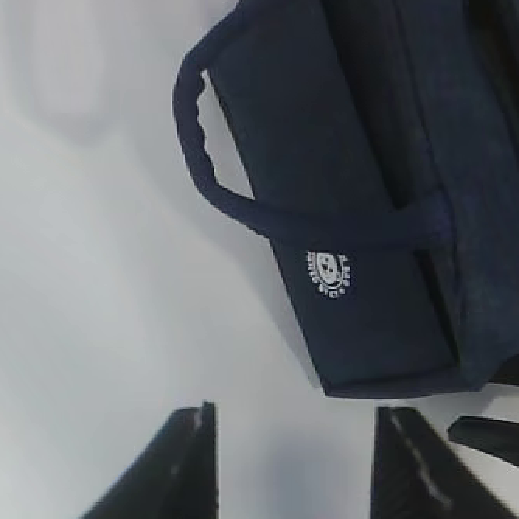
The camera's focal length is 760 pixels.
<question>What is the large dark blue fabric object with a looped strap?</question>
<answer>It is a bag with a carrying handle.</answer>
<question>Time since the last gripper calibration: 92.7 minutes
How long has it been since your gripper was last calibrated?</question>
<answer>It has been 92.7 minutes since my gripper was last calibrated.</answer>
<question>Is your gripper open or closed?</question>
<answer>It is open.</answer>
<question>gap between jaw tips and the bag located at (470, 146), in m? Leave out the unit.</question>
<answer>0.20</answer>
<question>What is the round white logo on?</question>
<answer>The round white logo is on the side of the dark blue bag.</answer>
<question>How far in front of the end effector tip, along its axis, is the white logo located at (330, 271), in m? Leave out the unit.</question>
<answer>0.22</answer>
